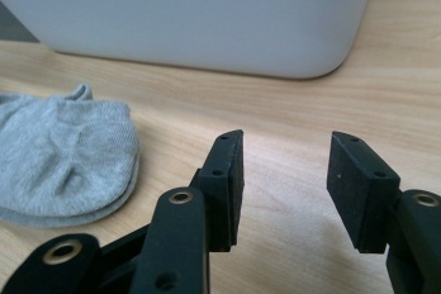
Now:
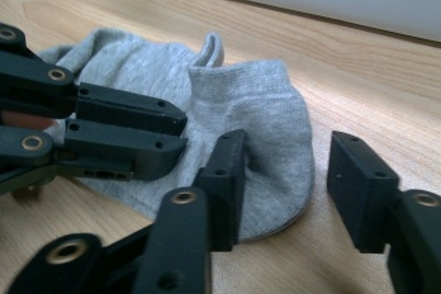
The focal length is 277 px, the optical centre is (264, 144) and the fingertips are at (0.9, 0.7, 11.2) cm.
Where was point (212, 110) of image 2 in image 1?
[69, 131]
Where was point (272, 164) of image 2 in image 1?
[105, 166]
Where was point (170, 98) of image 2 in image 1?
[39, 128]
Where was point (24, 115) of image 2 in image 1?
out of view
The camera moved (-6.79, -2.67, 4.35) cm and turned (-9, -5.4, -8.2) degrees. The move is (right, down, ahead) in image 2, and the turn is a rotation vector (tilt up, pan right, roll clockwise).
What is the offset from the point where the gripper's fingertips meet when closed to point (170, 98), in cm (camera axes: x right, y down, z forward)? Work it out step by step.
In image 1: (39, 128)
Lens distortion: small
Corrected for the turn = (39, 128) rotated by (9, 5.4, 8.2) degrees = (81, 57)
Shift in x = 81 - 170 = -89 px
Pixels from centre = 81 - 264 = -183 px
Depth = (focal length × move right - pixels from centre × move ahead) / shift = (277 × (-6.79) - (-183) × 4.35) / (-89) = (-1880.83 - (-796.05)) / (-89) = -1084.78 / (-89) = 12.2 cm
Right of the camera = (x - centre x) × depth / focal length = (170 - 264) × 12.2 / 277 = -4.1 cm
Down from the camera = (y - centre y) × depth / focal length = (98 - 144) × 12.2 / 277 = -2.0 cm
Offset = (right, down, depth) - fingertips = (-4.1, -2.0, 12.2) - (0.9, 0.7, 11.2) = (-5.0, -2.7, 1.0) cm
Between the fingers? no
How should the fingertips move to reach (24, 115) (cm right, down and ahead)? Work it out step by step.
In image 1: out of view, so can't triangulate
Depth by eye ≈ 10.6 cm
Right of the camera = (x - centre x) × depth / focal length = (24 - 264) × 10.6 / 277 = -9.2 cm
Down from the camera = (y - centre y) × depth / focal length = (115 - 144) × 10.6 / 277 = -1.1 cm
Offset = (right, down, depth) - fingertips = (-9.2, -1.1, 10.6) - (0.9, 0.7, 11.2) = (-10.1, -1.8, -0.6) cm
Between the fingers? no
